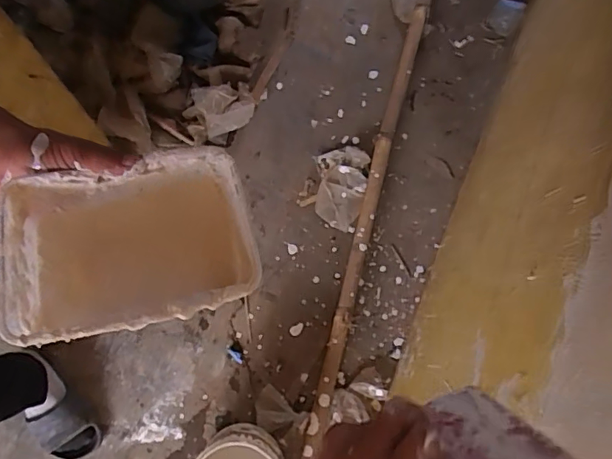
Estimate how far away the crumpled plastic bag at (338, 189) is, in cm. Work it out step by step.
Endpoints: (347, 145), (335, 229)
Real size ~ 20.8 cm
Size in the image = sqrt((347 - 335)**2 + (229 - 145)**2) = 85 px
Focal length ~ 490 px
Depth = focal length * real size / size in the image = 490 * 20.8 / 85 = 119.9 cm
